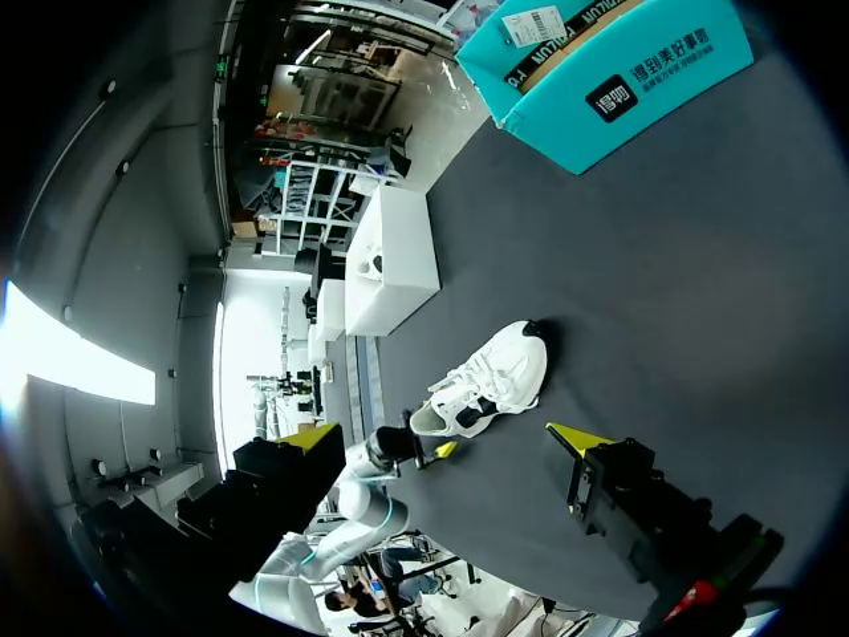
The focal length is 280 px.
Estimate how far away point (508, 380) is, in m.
0.363
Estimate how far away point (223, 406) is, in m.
3.359
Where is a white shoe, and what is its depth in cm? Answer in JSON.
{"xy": [499, 381], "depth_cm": 36.8}
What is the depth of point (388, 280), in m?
0.573
